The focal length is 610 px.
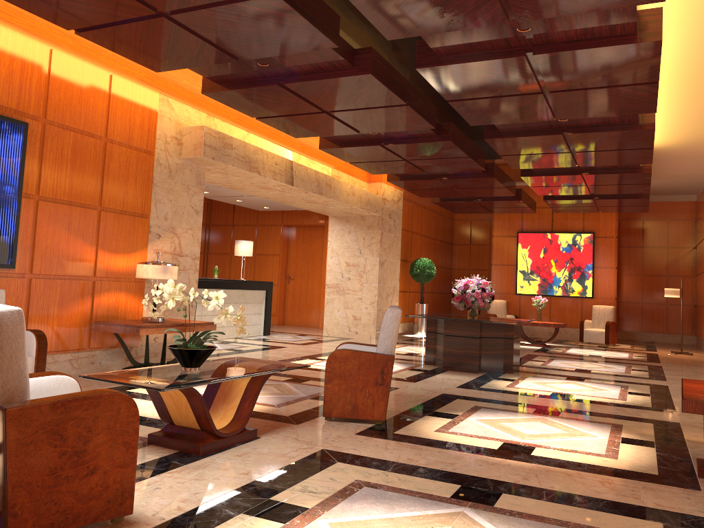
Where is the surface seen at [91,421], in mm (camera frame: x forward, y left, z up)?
(2616, 1120, -782)

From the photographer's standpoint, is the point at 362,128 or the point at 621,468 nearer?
the point at 621,468

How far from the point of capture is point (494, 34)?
5.32 m

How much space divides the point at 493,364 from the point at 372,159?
153 inches

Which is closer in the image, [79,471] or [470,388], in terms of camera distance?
[79,471]

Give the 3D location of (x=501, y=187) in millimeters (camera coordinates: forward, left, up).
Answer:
(12355, -3033, 1060)

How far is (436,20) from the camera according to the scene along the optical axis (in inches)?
193

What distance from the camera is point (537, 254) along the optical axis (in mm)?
16574

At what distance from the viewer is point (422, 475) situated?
12.1 feet

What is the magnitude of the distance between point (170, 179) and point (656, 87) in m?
5.84

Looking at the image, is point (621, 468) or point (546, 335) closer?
point (621, 468)

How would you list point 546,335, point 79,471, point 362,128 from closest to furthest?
point 79,471 → point 362,128 → point 546,335

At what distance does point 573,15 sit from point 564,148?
424 cm

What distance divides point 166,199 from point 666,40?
6.44 metres

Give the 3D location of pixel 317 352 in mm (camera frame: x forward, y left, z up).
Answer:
(10194, 581, -1886)

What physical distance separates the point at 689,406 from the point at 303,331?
37.3ft

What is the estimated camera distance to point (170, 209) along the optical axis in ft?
26.3

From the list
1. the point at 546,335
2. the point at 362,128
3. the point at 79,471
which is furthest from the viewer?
the point at 546,335

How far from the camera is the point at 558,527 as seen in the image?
2954 millimetres

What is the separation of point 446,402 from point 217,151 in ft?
15.0

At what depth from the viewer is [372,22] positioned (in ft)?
16.4

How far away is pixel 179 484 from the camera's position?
3308 mm

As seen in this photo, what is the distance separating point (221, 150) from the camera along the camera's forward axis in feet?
27.6
